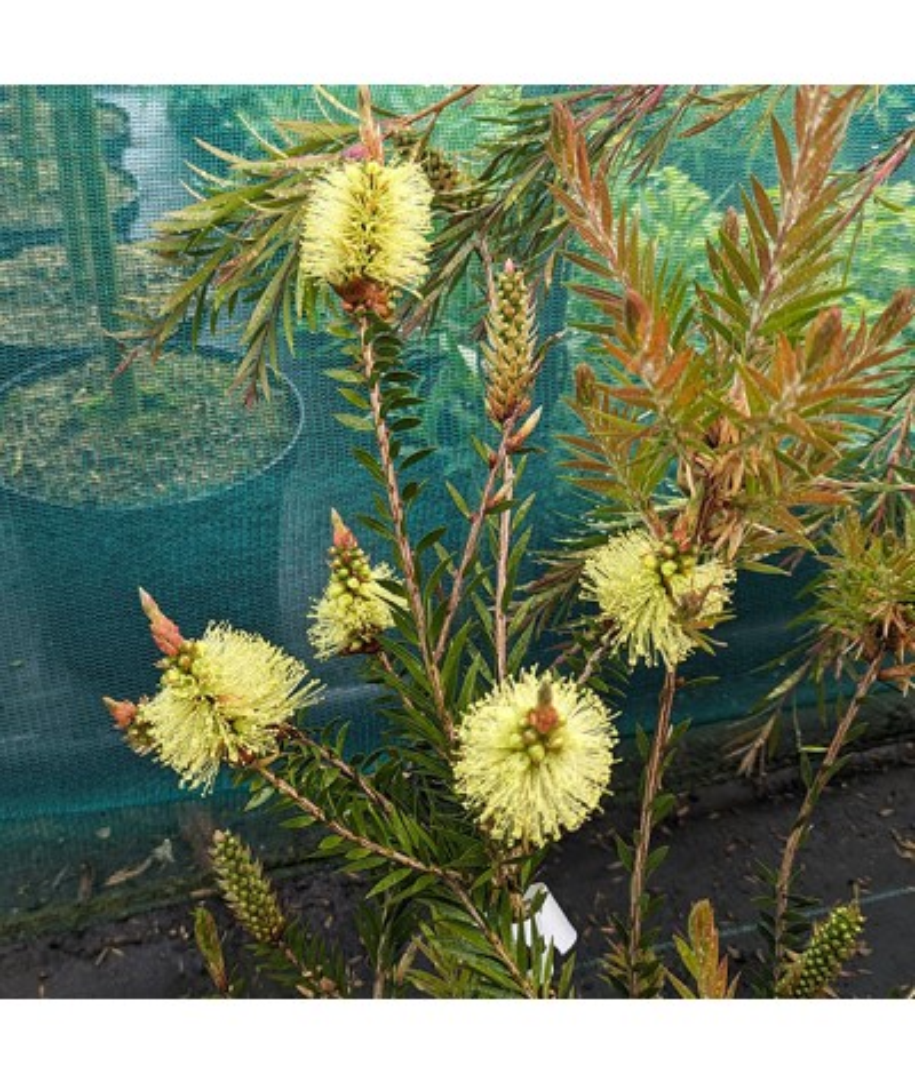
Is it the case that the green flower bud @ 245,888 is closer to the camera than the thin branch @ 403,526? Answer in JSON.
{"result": false}
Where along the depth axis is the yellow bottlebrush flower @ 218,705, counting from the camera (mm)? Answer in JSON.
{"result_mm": 550}
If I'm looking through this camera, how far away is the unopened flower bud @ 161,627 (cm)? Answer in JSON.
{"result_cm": 53.4}
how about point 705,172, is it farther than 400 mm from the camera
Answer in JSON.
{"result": true}
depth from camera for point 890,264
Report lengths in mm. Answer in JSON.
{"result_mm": 1031}
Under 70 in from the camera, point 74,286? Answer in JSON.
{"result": true}
